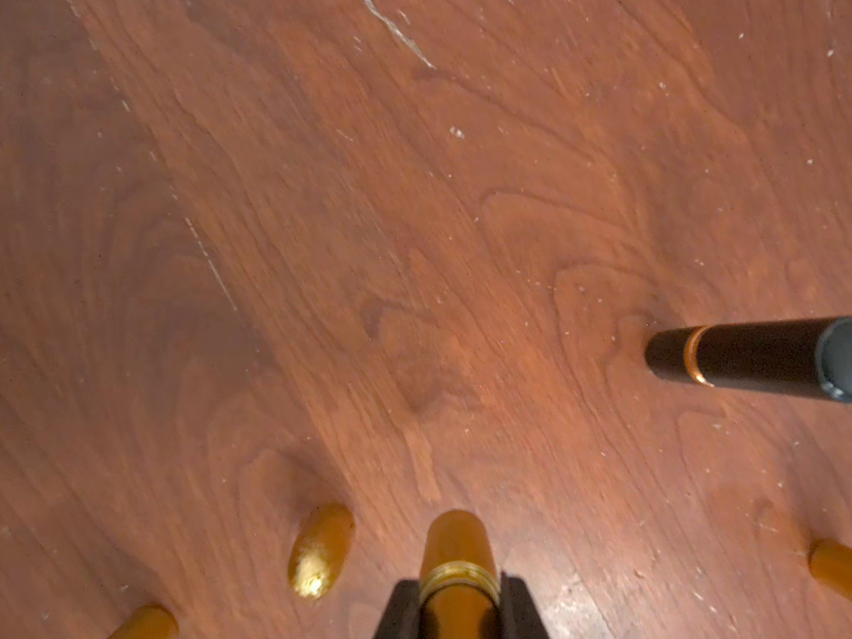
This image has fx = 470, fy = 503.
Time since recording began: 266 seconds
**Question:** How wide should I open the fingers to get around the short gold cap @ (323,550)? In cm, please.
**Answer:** Best guess: 1.6 centimetres.

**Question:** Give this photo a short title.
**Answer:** Gold and black cylinders on wood

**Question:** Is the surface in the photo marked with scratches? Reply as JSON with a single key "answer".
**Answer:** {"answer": "yes"}

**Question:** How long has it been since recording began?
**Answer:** 266 seconds

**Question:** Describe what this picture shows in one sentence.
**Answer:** A view from above of a scratched reddish-brown wooden surface with a black cylinder that has a shiny copper-coloured band on the right, and several golden-orange rounded objects along the lower part, one of them between the gripper's jaws.

